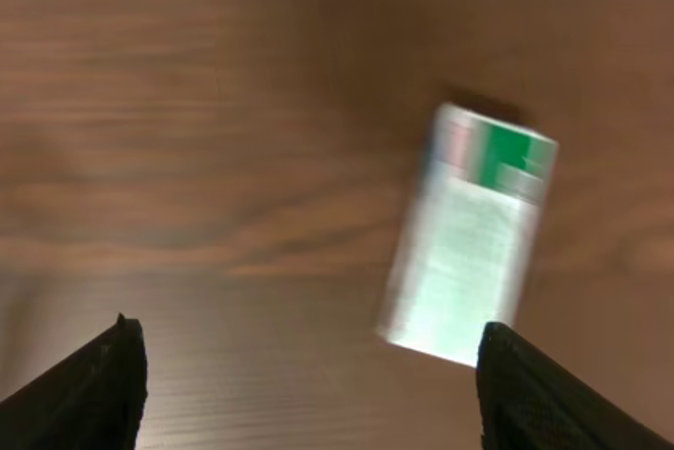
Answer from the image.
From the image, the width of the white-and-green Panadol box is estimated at 6.9 centimetres.
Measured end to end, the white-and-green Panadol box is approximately 11.7 centimetres.
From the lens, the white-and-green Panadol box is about 24.1 centimetres away.
